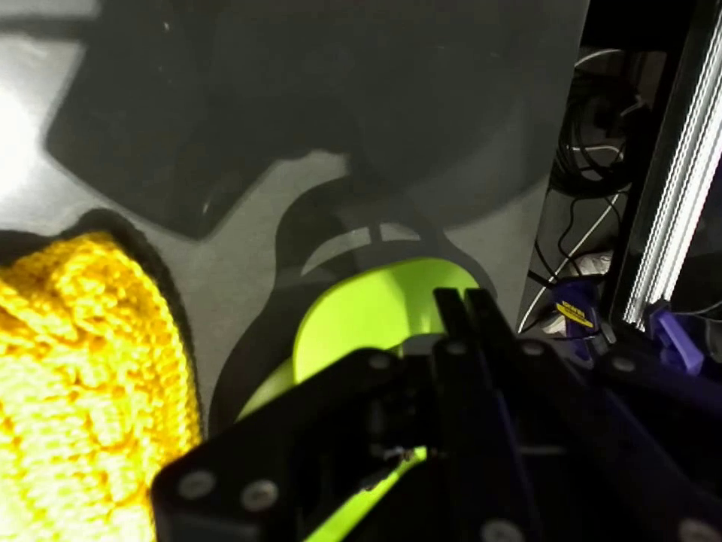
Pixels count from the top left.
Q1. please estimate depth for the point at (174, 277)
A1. Estimated at 262 millimetres.

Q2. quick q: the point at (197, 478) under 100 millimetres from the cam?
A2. Yes.

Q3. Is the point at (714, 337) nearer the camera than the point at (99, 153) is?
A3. No.

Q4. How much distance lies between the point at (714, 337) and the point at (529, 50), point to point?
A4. Roughly 675 millimetres.

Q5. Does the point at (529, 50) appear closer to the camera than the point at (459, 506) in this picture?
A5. No.

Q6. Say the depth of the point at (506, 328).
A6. Maybe 142 millimetres.

